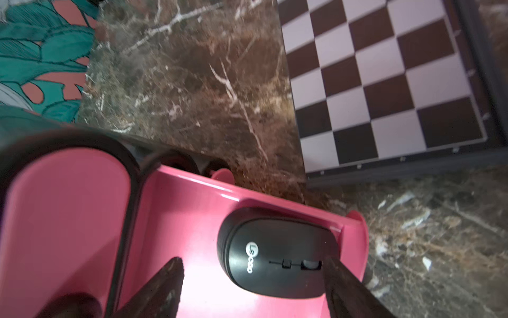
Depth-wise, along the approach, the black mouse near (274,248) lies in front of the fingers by 28 mm.
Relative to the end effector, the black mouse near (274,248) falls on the right.
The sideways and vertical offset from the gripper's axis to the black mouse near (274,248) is 16 mm right and 22 mm down.
